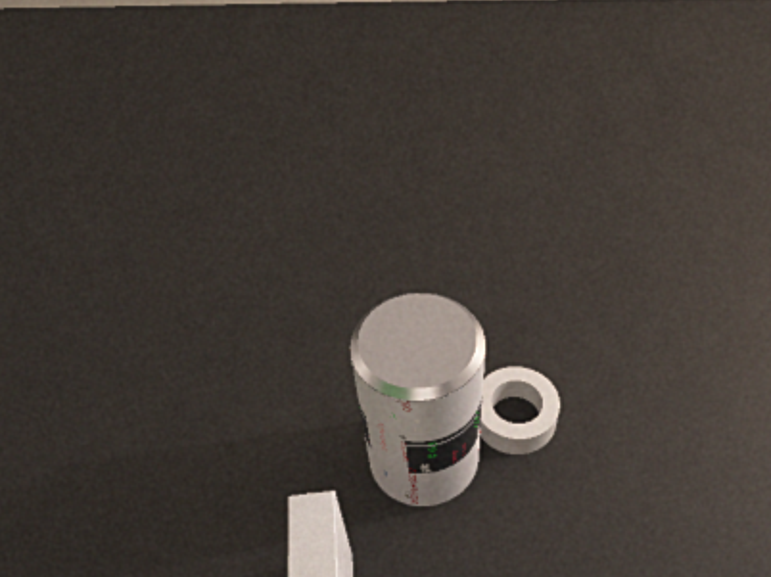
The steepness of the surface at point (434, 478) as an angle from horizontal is 90°.
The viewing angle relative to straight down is 41°.
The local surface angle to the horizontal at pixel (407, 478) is 90°.
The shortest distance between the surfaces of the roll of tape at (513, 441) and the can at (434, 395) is 0.2 in.
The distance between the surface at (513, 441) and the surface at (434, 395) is 4.7 in.
